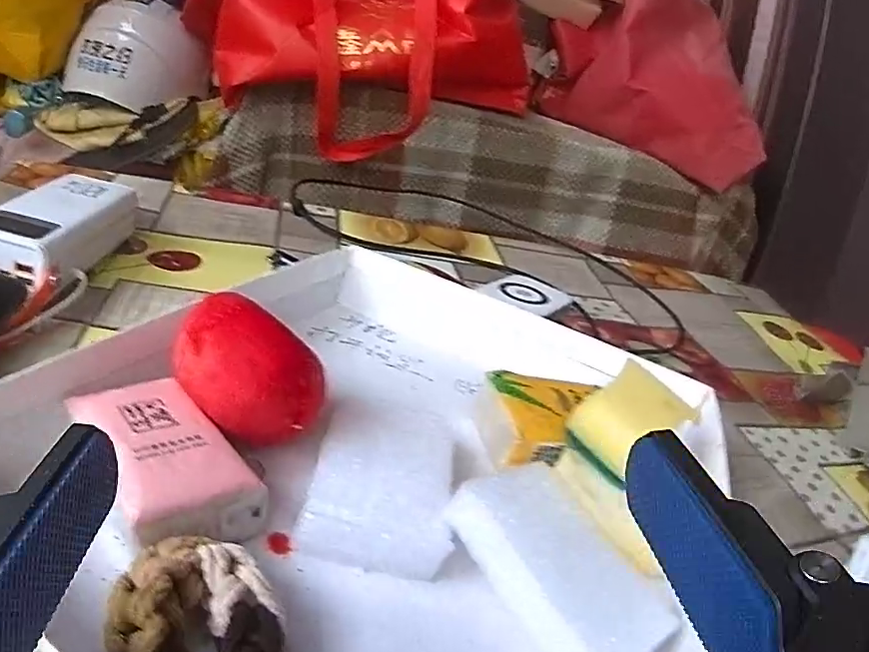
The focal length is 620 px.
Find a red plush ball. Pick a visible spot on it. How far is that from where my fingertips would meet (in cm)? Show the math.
Where the fingertips would meet: pixel (369, 428), depth ~ 13.1 cm
Red plush ball: pixel (242, 364), depth ~ 21.4 cm
Ahead = object depth - fingertip depth = 21.4 - 13.1 = 8.3 cm
Right of the fingertips ~ -4.5 cm
Down from the fingertips ~ 0.0 cm
Distance = sqrt(ahead**2 + right**2 + down**2) = sqrt(8.3**2 + (-4.5)**2 + 0.0**2) = 9.4 cm
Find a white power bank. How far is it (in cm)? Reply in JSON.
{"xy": [65, 225], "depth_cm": 33.9}
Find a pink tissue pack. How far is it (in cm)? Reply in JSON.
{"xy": [181, 477], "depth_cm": 18.2}
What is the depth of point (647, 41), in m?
0.679
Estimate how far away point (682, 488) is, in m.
0.085
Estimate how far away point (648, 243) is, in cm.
73.5
